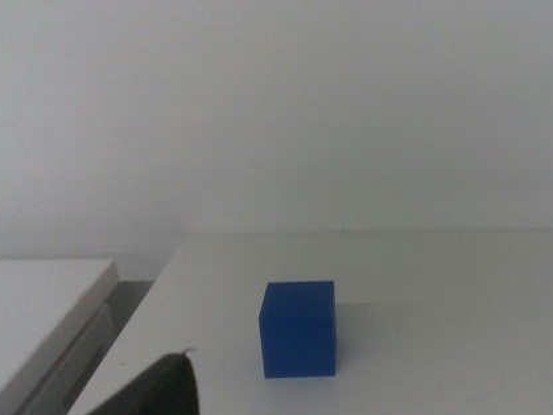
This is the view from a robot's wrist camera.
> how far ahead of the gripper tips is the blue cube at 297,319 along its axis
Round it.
~26 centimeters
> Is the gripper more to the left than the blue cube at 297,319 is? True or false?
false
